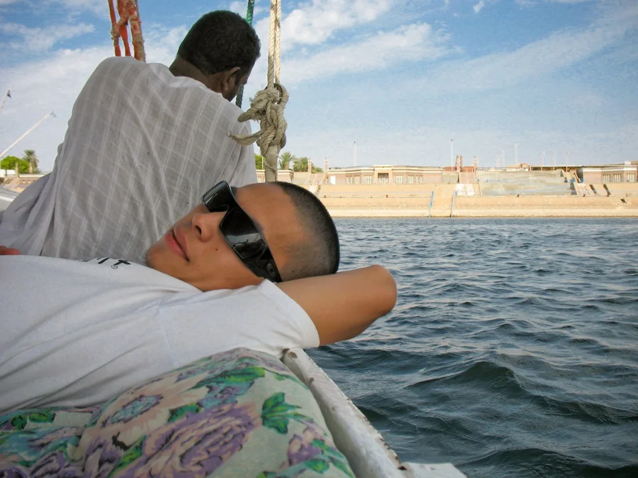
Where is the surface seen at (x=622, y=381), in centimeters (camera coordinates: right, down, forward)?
(164, 77, 307)

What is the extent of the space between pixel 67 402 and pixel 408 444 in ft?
5.09

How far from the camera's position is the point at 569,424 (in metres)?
2.51

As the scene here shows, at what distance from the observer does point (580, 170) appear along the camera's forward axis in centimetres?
4894

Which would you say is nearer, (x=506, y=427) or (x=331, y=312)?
(x=331, y=312)

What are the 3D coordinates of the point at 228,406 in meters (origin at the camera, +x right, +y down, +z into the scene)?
(-0.12, 0.23, 0.78)

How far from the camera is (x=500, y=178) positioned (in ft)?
154

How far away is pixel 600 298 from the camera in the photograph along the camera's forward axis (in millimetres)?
5762

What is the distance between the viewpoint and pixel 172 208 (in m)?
1.97

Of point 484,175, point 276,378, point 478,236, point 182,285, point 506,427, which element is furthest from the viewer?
point 484,175

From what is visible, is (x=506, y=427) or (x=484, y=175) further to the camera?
(x=484, y=175)

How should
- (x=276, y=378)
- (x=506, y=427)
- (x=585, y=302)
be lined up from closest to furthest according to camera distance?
(x=276, y=378)
(x=506, y=427)
(x=585, y=302)

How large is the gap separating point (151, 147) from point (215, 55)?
50cm

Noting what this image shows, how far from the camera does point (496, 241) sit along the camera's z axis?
16.6 meters

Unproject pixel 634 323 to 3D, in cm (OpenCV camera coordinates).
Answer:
(251, 68, 452)

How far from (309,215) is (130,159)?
80cm

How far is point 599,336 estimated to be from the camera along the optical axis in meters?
4.11

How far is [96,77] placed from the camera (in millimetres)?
1935

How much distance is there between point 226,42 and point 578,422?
2208 millimetres

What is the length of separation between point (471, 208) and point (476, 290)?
32.4 m

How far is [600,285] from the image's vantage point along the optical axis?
6.70m

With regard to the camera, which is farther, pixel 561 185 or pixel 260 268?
pixel 561 185

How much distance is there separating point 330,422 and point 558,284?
6.60 meters
